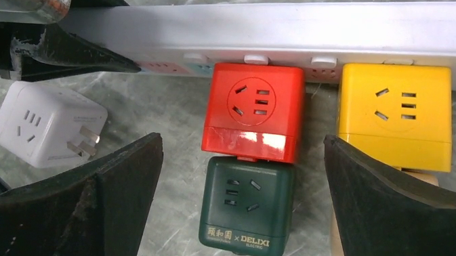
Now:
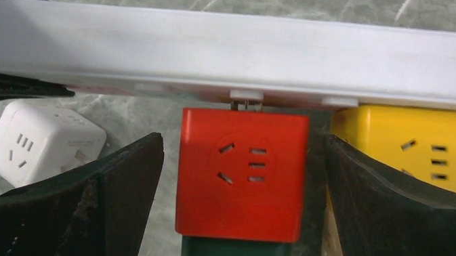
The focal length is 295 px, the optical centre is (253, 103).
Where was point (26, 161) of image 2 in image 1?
[34, 135]
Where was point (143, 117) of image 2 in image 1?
[142, 94]
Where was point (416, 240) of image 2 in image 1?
on the gripper
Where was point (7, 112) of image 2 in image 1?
[12, 91]
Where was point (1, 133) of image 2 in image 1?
[8, 110]
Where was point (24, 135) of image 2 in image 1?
[31, 111]
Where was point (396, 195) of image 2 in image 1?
on the gripper
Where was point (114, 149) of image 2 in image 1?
[115, 128]
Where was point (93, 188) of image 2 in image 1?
on the gripper
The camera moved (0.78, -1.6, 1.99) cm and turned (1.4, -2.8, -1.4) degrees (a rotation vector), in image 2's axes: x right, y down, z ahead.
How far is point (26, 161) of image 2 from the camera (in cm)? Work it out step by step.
Match in image 1: (34, 135)
Lens distortion: small
With the camera's turn undone = (34, 135) rotated by (-1.4, 2.8, 1.4) degrees = (54, 136)
Shift in x = 54 - 26 = 28 px
Pixels from centre = 54 - 253 = -199 px
Depth = (focal length * move right - pixels from centre * move ahead) / shift = (295 * 0.78 - (-199) * 1.99) / 28 = (230.1 - (-396.01)) / 28 = 626.11 / 28 = 22.4 cm
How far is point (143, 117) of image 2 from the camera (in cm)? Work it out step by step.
Match in image 1: (142, 94)
Lens distortion: small
With the camera's turn undone = (142, 94) rotated by (-1.4, 2.8, 1.4) degrees = (158, 99)
Shift in y = 99 - 117 = -18 px
Pixels from centre = 99 - 103 = -4 px
Depth = (focal length * move down - pixels from centre * move ahead) / shift = (295 * (-1.6) - (-4) * 1.99) / (-18) = (-472 - (-7.96)) / (-18) = -464.04 / (-18) = 25.8 cm
